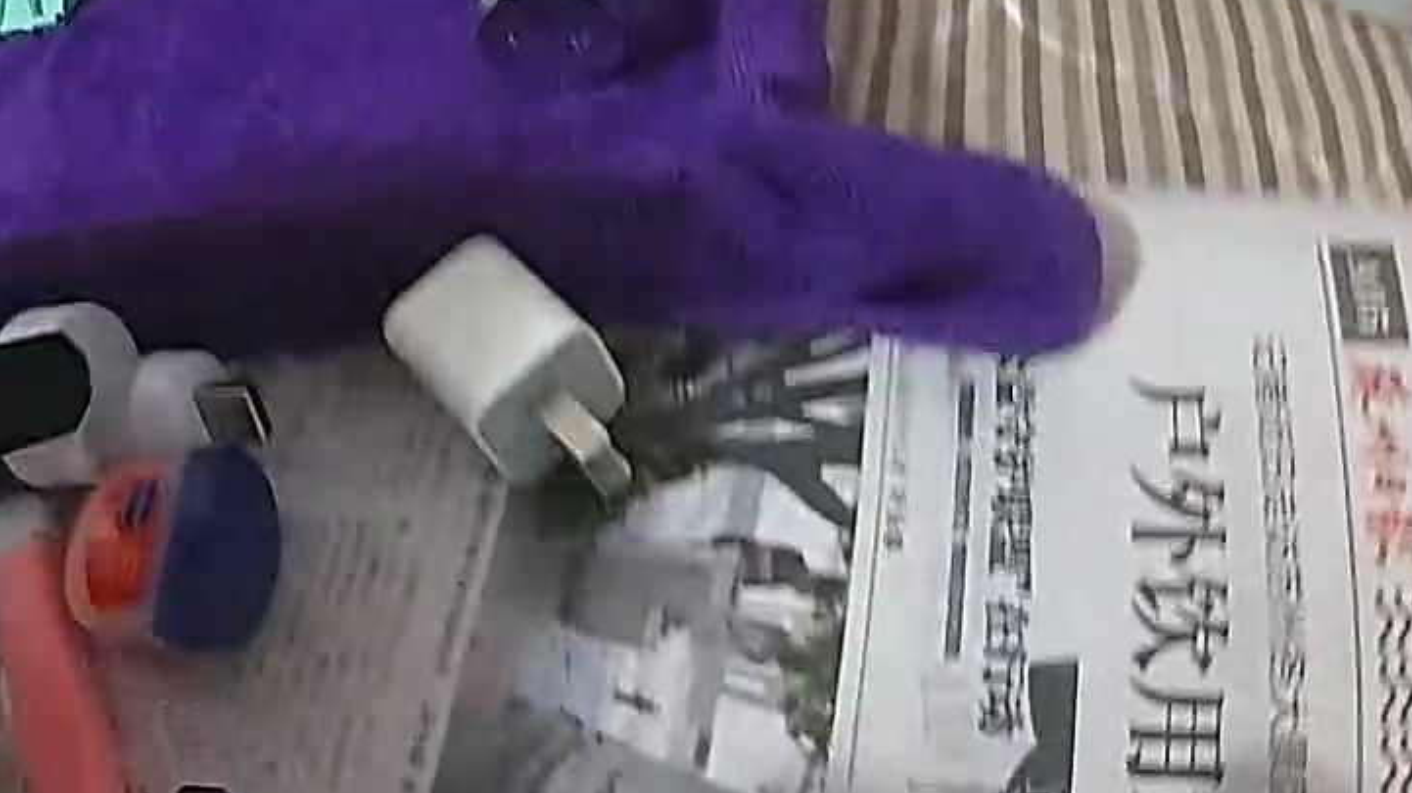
1. Between the purple towel located at x=271, y=122 and the image centre, which has the larger pixel x-coordinate, the object or the centre?
the centre
2. Mirror this picture across its vertical midline: is the purple towel located at x=271, y=122 now right or left of centre?
right
